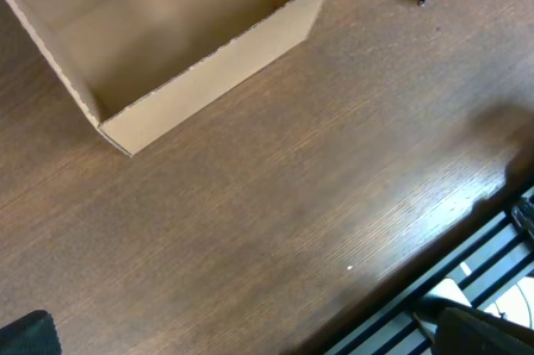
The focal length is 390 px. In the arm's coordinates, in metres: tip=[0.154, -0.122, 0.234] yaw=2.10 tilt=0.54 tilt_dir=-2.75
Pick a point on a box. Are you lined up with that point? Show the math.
Box: pixel (153, 42)
Where the gripper would land: (226, 251)
Offset right in the picture ≈ -0.070 m
Offset up in the picture ≈ 0.186 m
Picture right, in the arm's axes = (cos(yaw), sin(yaw)) = (cos(2.10), sin(2.10)) = (-0.505, 0.863)
Picture up, in the arm's axes = (-sin(yaw), cos(yaw)) = (-0.863, -0.505)
Move = offset right * picture right + offset up * picture up = -0.070 * (-0.505, 0.863) + 0.186 * (-0.863, -0.505) = (-0.125, -0.154) m
Target = tip + move = (0.154, -0.122) + (-0.125, -0.154) = (0.029, -0.276) m
Distance to move = sqrt((-0.125)^2 + (-0.154)^2) = 0.198 m
Lined up (within 0.02 m)? 0.198 >= 0.02, so no
